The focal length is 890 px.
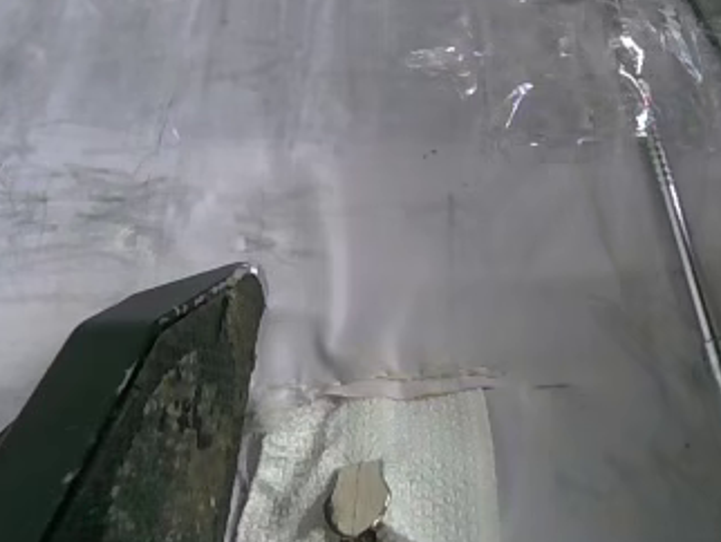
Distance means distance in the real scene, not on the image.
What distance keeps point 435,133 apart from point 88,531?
0.268ft

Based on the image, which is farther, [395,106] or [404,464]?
[395,106]

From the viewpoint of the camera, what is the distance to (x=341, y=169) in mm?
127

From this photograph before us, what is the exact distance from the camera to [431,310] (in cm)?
11.3

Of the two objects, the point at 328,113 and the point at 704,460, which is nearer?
the point at 704,460

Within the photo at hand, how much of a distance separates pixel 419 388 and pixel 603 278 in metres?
0.028

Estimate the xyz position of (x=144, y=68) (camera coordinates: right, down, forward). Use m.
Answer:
(-0.033, -0.031, 0.141)

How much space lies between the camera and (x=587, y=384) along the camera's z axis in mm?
105

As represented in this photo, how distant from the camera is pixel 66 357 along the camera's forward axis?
76mm

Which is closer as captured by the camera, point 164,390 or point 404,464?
point 164,390

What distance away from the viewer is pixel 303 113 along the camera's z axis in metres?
0.134

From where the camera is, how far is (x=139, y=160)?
0.426ft

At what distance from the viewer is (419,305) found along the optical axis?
0.114 meters

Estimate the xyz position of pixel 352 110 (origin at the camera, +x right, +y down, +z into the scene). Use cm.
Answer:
(-0.1, -2.4, 13.4)

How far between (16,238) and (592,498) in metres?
0.079

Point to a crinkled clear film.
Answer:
[545,77]

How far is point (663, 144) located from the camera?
0.412ft

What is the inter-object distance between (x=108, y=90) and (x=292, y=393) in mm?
60
